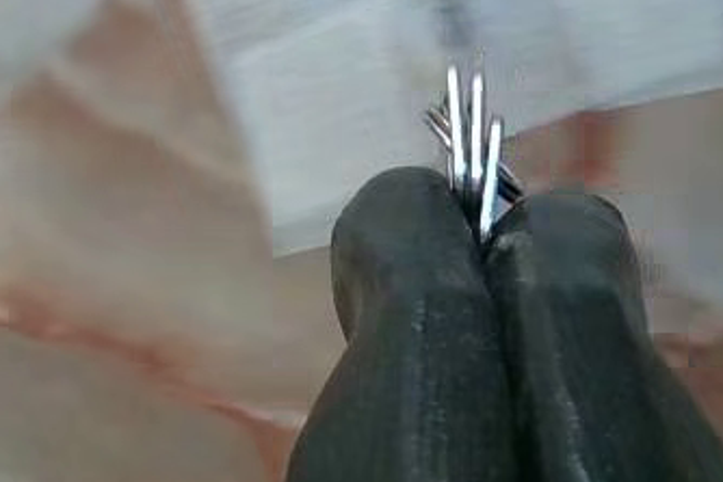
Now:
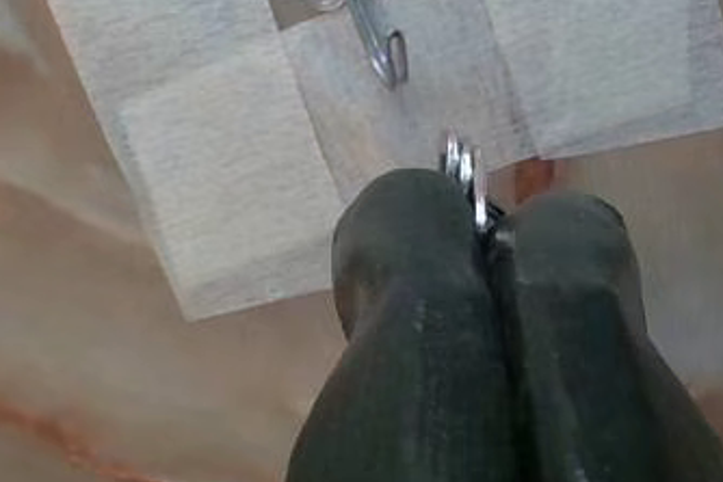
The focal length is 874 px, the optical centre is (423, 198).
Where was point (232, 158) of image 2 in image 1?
[327, 107]
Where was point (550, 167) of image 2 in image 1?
[605, 116]
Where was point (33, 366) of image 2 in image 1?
[137, 297]
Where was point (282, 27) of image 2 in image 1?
out of view
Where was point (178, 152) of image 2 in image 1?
[280, 101]
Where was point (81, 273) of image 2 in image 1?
[186, 211]
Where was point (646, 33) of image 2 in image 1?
out of view
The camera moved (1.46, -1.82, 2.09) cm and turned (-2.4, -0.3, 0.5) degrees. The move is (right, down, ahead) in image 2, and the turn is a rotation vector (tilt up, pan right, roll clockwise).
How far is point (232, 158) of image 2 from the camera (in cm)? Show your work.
Match in image 1: (327, 107)
Lens distortion: small
Corrected for the turn = (327, 107) rotated by (2.4, 0.3, -0.5) degrees = (330, 71)
Shift in x = 330 - 232 = 98 px
Pixels from centre = 330 - 423 = -93 px
Depth = (focal length · move right - pixels from centre · move ahead) / shift = (874 · 1.46 - (-93) · 2.09) / 98 = (1276.04 - (-194.37)) / 98 = 1470.41 / 98 = 15.0 cm
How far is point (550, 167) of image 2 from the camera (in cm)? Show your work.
Match in image 1: (605, 116)
Lens distortion: small
Corrected for the turn = (605, 116) rotated by (2.4, 0.3, -0.5) degrees = (610, 77)
Shift in y = 77 - 167 = -90 px
Pixels from centre = 77 - 198 = -121 px
Depth = (focal length · move down - pixels from centre · move ahead) / shift = (874 · (-1.82) - (-121) · 2.09) / (-90) = (-1590.68 - (-252.89)) / (-90) = -1337.79 / (-90) = 14.9 cm
